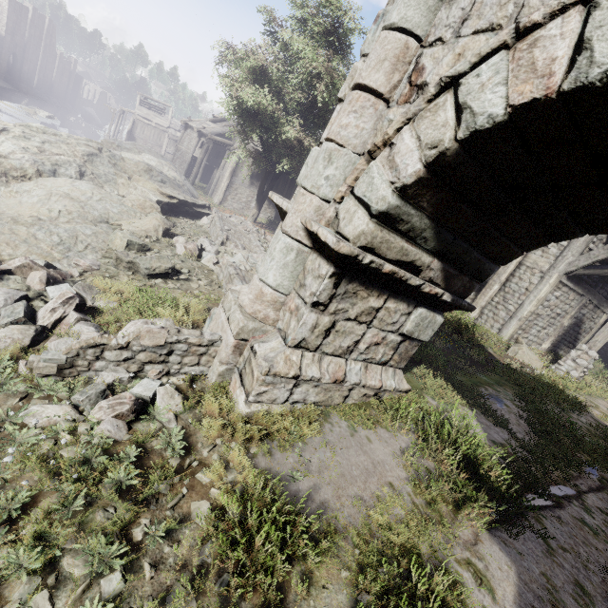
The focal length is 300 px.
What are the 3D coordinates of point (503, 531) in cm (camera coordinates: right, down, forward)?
(235, 267, 357)

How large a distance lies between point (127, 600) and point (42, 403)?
2.31m

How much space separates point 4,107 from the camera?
32938 millimetres

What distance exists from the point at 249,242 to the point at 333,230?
980 cm

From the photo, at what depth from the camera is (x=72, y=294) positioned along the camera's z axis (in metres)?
4.96

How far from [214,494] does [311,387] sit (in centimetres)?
177

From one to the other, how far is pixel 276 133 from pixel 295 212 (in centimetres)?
1402

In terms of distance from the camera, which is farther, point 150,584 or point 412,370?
point 412,370

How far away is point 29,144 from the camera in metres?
11.8

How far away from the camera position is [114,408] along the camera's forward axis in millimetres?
3350

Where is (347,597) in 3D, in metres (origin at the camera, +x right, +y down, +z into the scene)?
(0.37, 2.49, 2.59)

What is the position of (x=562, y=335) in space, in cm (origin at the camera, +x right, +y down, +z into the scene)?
(1144, 141, 1343)

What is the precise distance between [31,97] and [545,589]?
8290 cm

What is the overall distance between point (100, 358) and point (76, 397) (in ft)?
1.72

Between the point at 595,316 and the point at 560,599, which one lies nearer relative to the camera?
the point at 560,599

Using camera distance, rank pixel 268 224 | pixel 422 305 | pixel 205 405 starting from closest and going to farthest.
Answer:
pixel 205 405, pixel 422 305, pixel 268 224

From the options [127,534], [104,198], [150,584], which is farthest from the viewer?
[104,198]

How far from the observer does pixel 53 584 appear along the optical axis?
2189 mm

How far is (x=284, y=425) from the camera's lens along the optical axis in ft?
13.0

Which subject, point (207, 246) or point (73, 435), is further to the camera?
point (207, 246)

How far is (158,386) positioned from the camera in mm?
3895

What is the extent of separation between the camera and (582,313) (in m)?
13.1

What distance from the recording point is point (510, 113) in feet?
7.63
